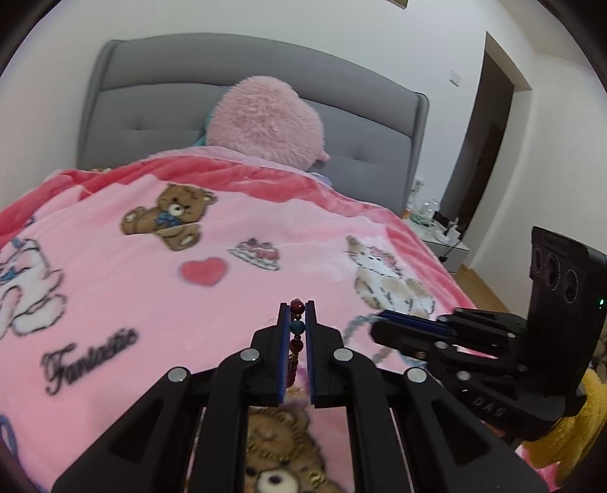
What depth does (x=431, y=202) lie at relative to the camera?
4.220 ft

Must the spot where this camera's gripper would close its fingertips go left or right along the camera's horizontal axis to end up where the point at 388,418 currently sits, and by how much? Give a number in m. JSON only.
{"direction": "right", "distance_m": 0.025}

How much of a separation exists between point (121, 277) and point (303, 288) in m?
0.304

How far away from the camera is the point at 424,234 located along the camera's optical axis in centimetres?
102.7

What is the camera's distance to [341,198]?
74.4 centimetres

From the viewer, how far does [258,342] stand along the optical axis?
0.296 feet

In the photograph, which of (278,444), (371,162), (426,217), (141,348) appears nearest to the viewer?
(278,444)

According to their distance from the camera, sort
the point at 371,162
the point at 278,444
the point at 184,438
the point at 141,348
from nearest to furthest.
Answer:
1. the point at 184,438
2. the point at 278,444
3. the point at 141,348
4. the point at 371,162

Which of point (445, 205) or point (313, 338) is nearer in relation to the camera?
point (313, 338)

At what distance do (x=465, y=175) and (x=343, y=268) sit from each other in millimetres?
3796

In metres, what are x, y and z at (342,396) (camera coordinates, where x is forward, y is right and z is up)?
(0.066, 0.014, -0.047)

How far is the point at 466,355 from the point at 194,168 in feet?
2.070

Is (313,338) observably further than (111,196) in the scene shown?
No

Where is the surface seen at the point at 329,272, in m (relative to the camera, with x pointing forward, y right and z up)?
(0.442, 0.056, -0.032)

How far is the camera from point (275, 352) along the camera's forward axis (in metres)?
0.083

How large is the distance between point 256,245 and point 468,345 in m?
0.420

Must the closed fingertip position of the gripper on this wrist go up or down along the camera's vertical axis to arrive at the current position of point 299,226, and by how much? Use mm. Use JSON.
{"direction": "up", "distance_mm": 102}

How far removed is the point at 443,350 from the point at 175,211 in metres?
0.522

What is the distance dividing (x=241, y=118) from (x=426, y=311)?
701 mm

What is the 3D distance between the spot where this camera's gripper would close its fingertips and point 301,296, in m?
0.246

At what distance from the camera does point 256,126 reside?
62.3cm

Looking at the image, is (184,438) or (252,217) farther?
(252,217)

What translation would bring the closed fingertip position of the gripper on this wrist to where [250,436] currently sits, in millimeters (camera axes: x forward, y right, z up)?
(55, -52, -155)

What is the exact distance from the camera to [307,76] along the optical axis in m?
0.715

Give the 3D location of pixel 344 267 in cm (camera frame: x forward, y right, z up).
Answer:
(46.4, 8.8, -2.6)

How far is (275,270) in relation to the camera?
41.6 cm

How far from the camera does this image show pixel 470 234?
1876 mm
